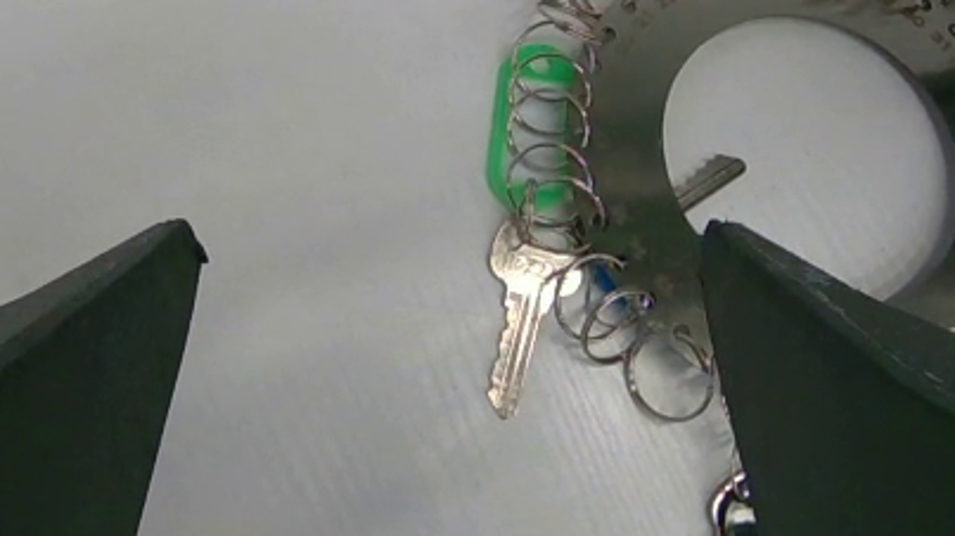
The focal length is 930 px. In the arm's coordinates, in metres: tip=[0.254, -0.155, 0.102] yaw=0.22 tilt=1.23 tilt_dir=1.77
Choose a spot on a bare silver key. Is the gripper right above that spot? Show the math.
Bare silver key: at (527, 269)
Where the gripper would land: (428, 323)
Offset right in the image ≈ 0.026 m
Offset up in the image ≈ 0.014 m
Image right, in the arm's axes = (cos(yaw), sin(yaw)) = (cos(0.22), sin(0.22)) = (0.976, 0.218)
Image up, in the arm's axes = (-sin(yaw), cos(yaw)) = (-0.218, 0.976)
Move = offset right × image right + offset up × image up = 0.026 × (0.976, 0.218) + 0.014 × (-0.218, 0.976) = (0.022, 0.019) m
New position = tip + move = (0.254, -0.155) + (0.022, 0.019) = (0.276, -0.136) m
Length of the move = √(0.022² + 0.019²) = 0.029 m
Lined up (within 0.02 m)? 0.029 ≥ 0.02, so no
